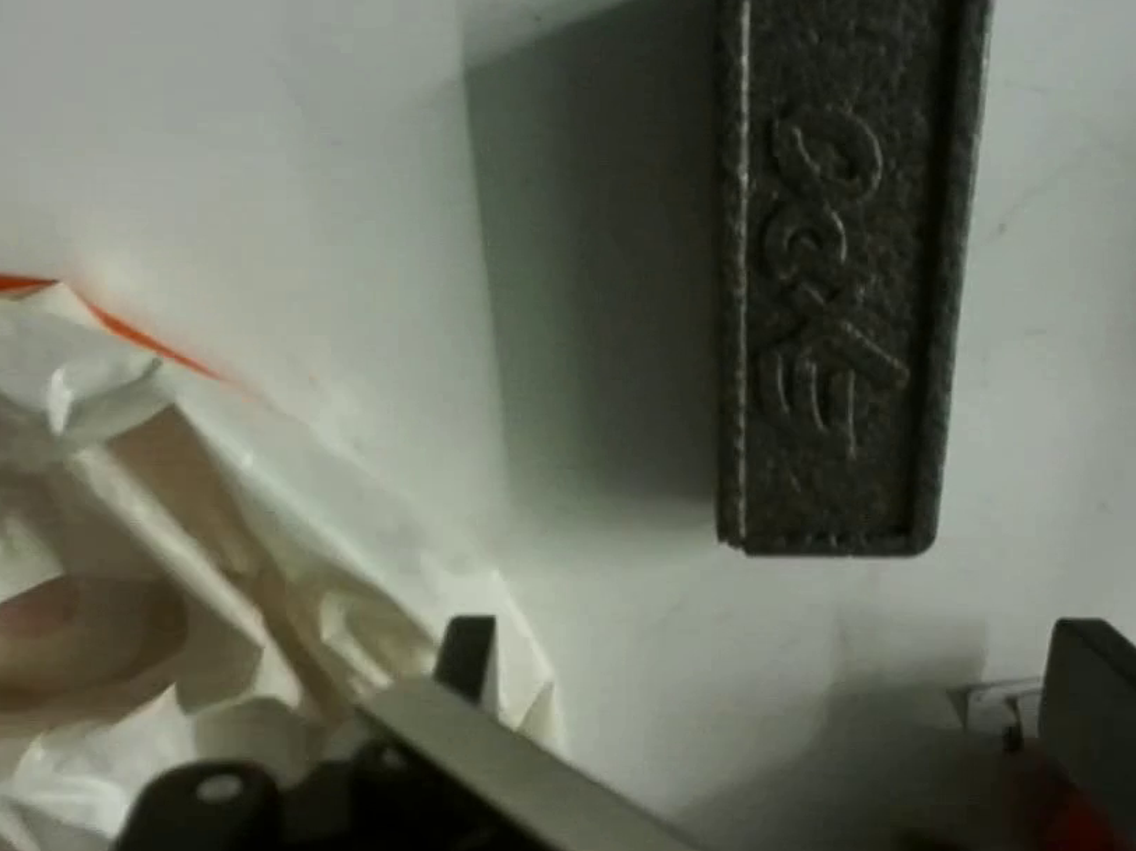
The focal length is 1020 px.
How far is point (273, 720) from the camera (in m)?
0.278
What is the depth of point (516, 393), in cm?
25.9
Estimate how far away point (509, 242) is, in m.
0.241
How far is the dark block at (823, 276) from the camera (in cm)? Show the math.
True span: about 4.6 cm
Endpoints: (724, 276), (960, 278)
Apparent span = sqrt((960 - 724)^2 + (278 - 276)^2) = 236 px
Depth = focal length * true span / apparent span = 1020 * 4.6 / 236 = 19.9 cm
